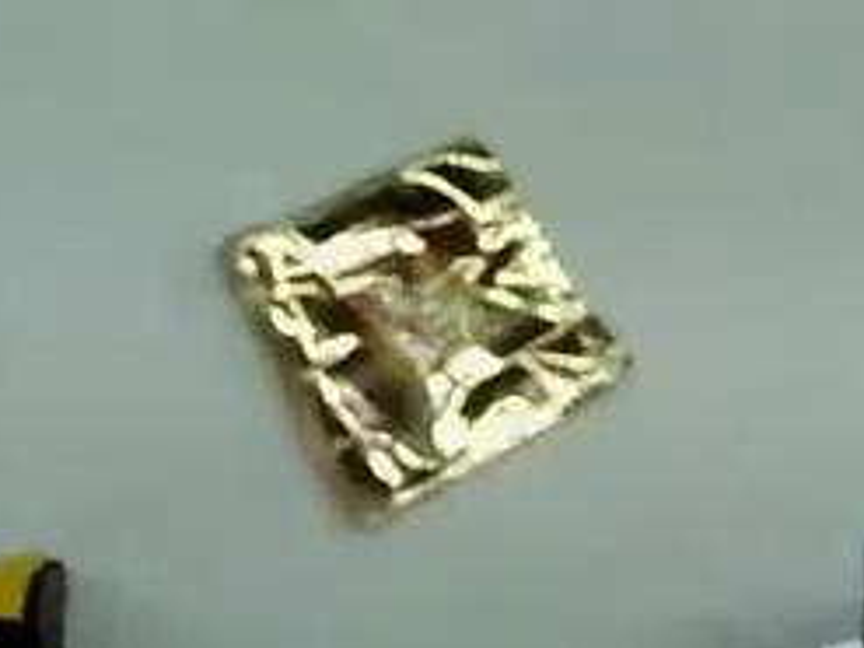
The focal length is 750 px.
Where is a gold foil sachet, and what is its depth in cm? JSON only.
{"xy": [425, 327], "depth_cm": 14.7}
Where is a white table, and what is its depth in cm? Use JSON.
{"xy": [29, 12], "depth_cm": 16.9}
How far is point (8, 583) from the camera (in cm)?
7.8
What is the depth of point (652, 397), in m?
0.149
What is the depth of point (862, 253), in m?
0.176
